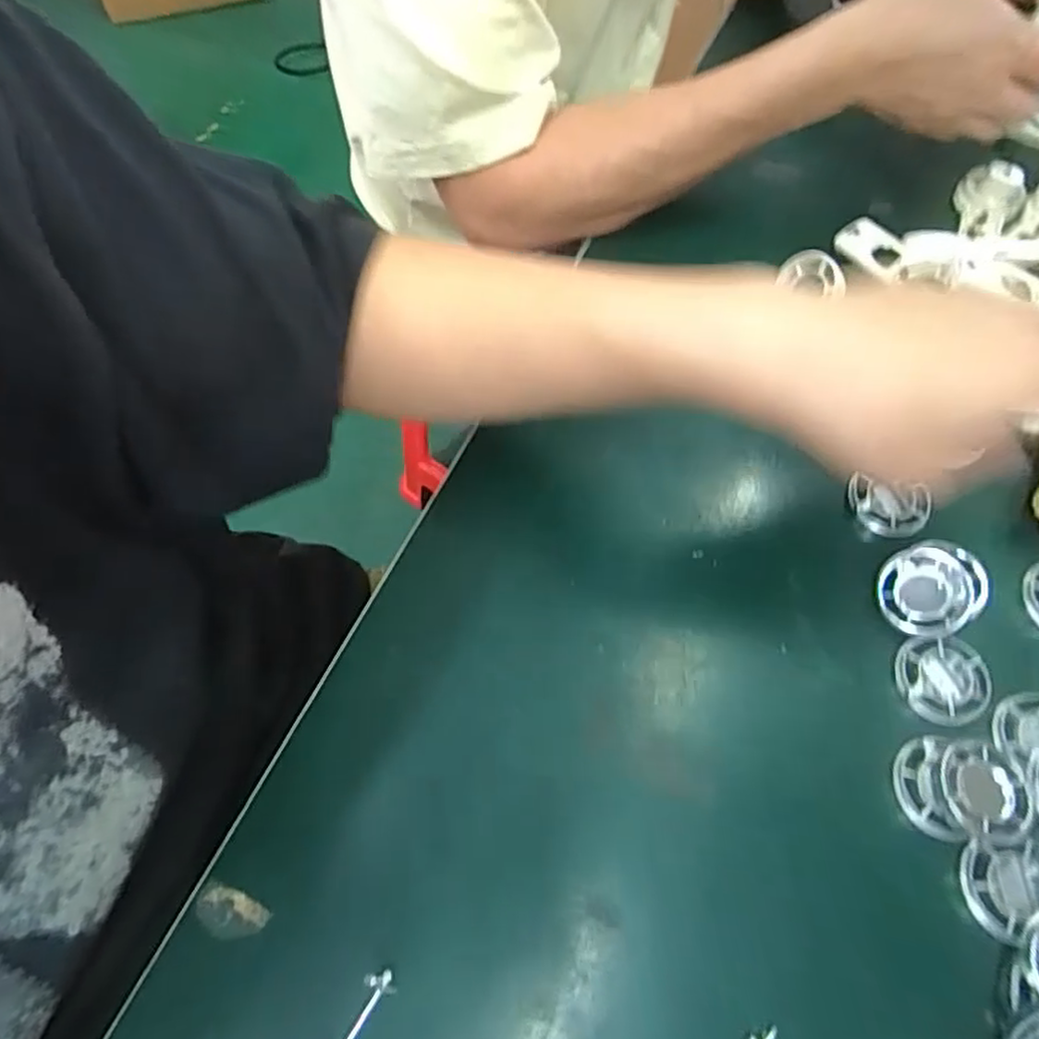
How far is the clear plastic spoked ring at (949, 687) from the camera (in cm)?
30.6
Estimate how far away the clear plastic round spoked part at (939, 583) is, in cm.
32.1
